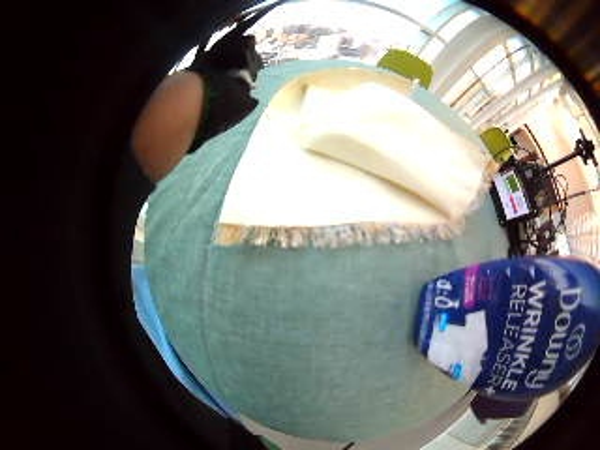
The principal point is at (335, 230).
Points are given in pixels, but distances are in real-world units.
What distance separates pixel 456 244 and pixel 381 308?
0.430ft

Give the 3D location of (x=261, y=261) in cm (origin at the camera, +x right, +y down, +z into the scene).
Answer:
(-5.7, 2.5, 10.1)

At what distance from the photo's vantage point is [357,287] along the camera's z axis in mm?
109

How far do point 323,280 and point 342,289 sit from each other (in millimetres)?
17

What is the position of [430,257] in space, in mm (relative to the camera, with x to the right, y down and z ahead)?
(100, 29, 131)

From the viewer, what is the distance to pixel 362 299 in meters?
0.108

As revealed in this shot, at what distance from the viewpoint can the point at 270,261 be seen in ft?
0.335

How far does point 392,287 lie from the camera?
0.114 m

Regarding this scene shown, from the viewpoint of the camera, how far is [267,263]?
0.101 meters

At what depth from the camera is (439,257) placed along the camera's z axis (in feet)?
0.438

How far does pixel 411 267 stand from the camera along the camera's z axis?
0.123 metres

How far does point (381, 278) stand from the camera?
0.115 m

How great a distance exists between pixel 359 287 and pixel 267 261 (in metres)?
0.076

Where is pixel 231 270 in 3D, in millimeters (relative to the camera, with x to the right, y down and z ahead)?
(-83, 33, 95)

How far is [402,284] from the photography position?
11.7cm
